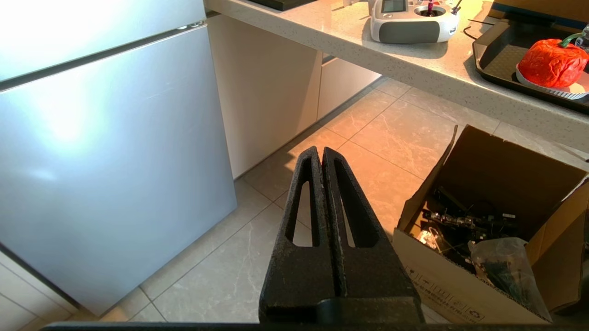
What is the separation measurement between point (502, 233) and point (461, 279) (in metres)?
0.367

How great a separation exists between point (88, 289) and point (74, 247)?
17.8 cm

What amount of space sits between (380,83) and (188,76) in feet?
4.595

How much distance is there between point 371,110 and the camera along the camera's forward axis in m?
1.690

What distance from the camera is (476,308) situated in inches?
32.37

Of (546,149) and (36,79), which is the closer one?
(36,79)

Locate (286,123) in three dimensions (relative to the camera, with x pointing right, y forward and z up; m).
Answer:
(-0.038, 1.297, 0.184)

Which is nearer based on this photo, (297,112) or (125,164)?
(125,164)

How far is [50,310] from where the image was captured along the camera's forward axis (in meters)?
0.864

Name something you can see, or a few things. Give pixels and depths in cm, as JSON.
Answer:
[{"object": "small white scalloped dish", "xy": [563, 92], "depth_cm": 40.9}, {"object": "black tray", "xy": [495, 59], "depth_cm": 50.0}, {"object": "open cardboard box", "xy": [482, 221], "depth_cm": 103.6}, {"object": "knobbly orange-red toy pepper", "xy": [552, 62], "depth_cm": 41.1}]

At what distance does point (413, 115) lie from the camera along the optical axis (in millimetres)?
1650

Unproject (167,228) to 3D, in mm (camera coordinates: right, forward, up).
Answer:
(-413, 960, -203)

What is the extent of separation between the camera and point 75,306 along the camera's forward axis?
924 mm

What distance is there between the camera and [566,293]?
706mm

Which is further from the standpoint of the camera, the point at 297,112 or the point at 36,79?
the point at 297,112

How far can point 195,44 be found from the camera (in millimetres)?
732

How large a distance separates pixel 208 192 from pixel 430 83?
782 millimetres

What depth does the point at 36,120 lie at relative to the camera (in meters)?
0.560
